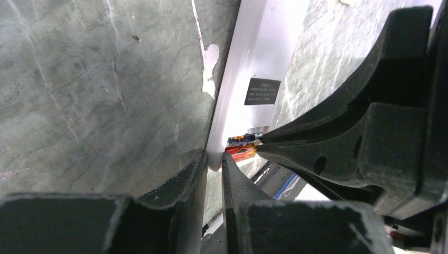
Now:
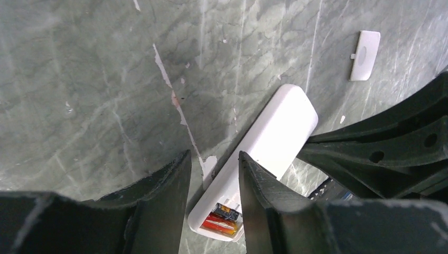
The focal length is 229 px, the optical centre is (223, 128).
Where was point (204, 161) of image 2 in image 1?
[205, 48]
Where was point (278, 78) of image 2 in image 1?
out of view
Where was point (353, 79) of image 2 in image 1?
[343, 1]
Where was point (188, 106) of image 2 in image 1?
out of view
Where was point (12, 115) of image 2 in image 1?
out of view
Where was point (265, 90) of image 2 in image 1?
out of view
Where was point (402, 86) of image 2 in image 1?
[372, 31]
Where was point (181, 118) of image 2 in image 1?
out of view
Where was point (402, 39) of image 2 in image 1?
out of view
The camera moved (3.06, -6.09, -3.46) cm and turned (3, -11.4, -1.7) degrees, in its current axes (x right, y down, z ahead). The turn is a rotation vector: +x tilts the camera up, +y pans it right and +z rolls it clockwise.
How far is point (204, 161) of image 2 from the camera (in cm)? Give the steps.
Same point in image 1: (205, 48)
Lens distortion: small
Without the rotation = (205, 48) rotated by (-3, 11.4, 1.7) degrees = (253, 61)
Shift in y = 61 - 161 = -100 px
Pixels from centre = 61 - 128 = -67 px
Depth = (focal length * move down - pixels from centre * move ahead) / shift = (229 * (-6.09) - (-67) * (-3.46)) / (-100) = (-1394.61 - 231.82) / (-100) = -1626.43 / (-100) = 16.3 cm
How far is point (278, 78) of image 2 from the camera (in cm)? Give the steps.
Same point in image 1: out of view, so can't triangulate
Depth by eye ≈ 17.7 cm
